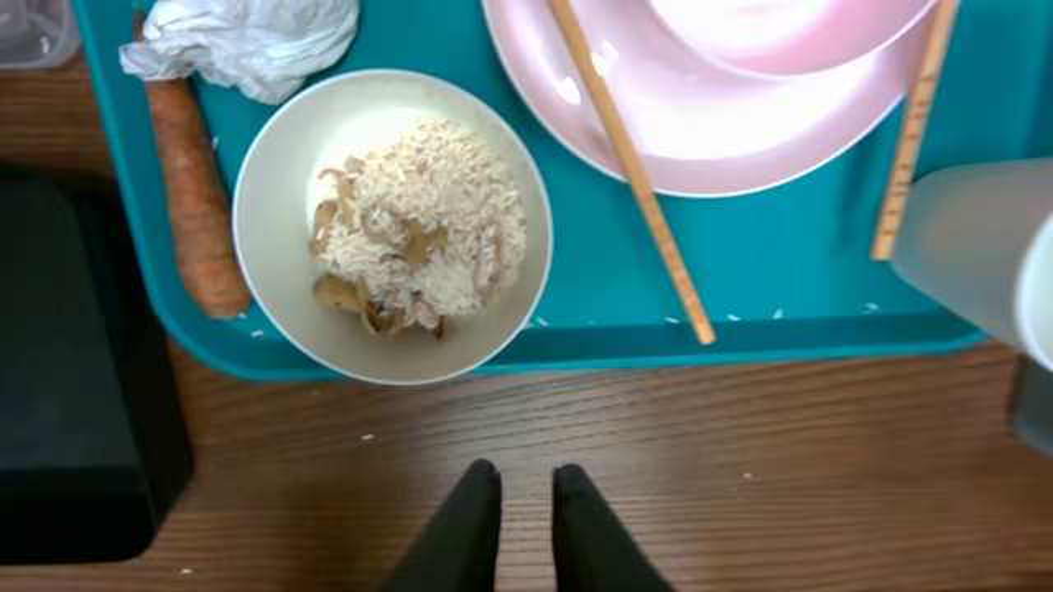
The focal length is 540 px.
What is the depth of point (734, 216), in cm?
24.7
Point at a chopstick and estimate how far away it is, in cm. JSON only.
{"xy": [576, 40], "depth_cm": 19.8}
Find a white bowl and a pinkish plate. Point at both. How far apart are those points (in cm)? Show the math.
White bowl: pixel (364, 106), depth ≈ 20.9 cm
Pinkish plate: pixel (732, 132), depth ≈ 23.0 cm
Difference across the image ≈ 15.3 cm
Depth difference = 23.0 − 20.9 = 2.1 cm
Total distance = √(difference across the image² + depth difference²) = √(15.3² + 2.1²) = 15.4 cm
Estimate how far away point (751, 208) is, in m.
0.246
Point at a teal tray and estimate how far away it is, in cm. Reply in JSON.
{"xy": [807, 303], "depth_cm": 26.1}
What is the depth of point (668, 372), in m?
0.273
